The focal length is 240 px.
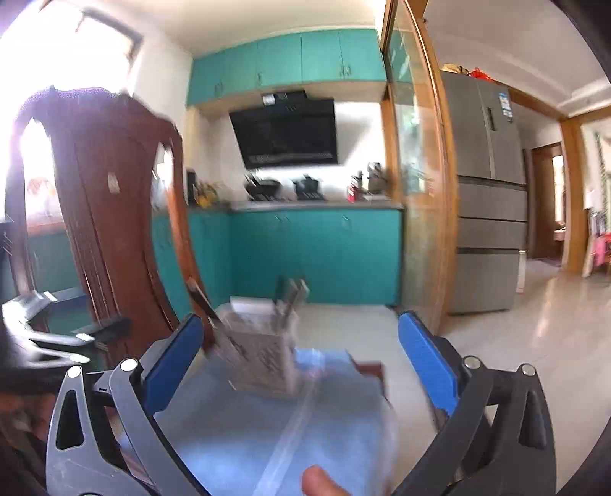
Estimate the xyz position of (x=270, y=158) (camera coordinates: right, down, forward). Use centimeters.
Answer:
(-28.8, -81.3, 202.9)

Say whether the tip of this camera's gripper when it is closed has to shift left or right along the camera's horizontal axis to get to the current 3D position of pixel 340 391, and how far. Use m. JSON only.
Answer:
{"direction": "right", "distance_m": 0.068}

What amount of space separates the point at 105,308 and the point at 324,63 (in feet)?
6.727

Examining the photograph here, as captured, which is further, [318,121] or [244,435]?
[318,121]

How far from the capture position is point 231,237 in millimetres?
1776

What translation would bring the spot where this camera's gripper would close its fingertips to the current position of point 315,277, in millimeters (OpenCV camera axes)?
(93, 178, 1578)

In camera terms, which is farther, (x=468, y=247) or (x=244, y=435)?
(x=468, y=247)

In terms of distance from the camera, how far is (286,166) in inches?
81.55

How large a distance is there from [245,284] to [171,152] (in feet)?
4.817

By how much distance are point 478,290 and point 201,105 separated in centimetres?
274.5

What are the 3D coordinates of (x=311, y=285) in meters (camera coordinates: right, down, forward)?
(0.065, 0.283, 1.726)

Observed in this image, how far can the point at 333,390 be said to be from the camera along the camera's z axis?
369mm

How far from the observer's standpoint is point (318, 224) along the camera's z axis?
1.638 meters

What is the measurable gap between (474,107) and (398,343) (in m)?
1.695

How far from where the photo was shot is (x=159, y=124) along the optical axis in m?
0.403

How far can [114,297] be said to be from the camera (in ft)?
0.914

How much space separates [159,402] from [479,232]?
5.778ft

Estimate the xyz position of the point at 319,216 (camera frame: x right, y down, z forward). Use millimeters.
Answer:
(119, -217, 1628)

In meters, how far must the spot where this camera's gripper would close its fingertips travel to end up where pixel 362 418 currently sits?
0.306

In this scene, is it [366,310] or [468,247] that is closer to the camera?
[468,247]

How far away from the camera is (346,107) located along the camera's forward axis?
1.927 meters

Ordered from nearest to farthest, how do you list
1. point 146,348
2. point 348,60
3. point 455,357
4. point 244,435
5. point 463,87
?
point 455,357 → point 244,435 → point 146,348 → point 463,87 → point 348,60

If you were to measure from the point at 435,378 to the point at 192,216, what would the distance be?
1.428 metres

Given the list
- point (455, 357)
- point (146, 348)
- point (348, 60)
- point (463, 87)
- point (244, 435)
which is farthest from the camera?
point (348, 60)

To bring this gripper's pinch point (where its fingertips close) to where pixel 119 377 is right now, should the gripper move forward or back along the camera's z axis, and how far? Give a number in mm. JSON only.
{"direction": "back", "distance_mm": 76}

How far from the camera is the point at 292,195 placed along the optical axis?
6.897ft

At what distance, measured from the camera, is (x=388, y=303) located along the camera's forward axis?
5.383ft
